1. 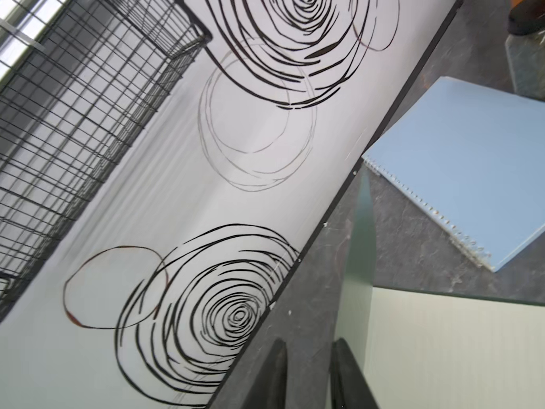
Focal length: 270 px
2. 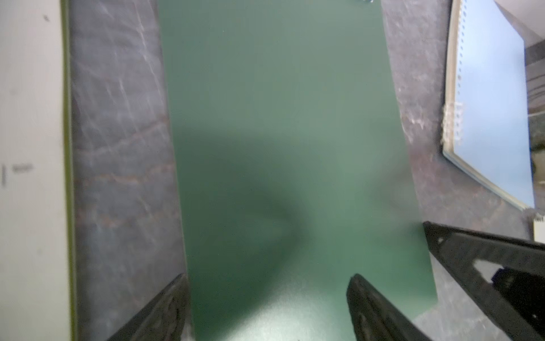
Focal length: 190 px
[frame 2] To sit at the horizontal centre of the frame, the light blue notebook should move left.
